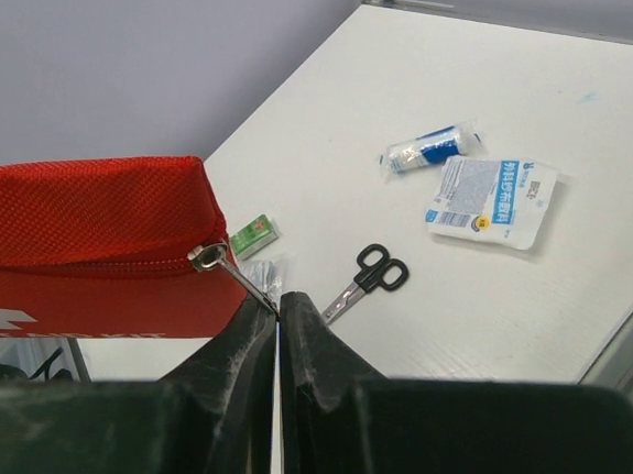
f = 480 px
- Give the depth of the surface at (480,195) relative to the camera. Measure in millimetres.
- 471 millimetres
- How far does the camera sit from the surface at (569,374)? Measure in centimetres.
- 36.6 centimetres
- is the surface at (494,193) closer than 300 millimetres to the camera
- nope
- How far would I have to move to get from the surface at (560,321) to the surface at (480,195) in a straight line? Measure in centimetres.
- 14.0 centimetres
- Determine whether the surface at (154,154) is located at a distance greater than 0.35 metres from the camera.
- yep
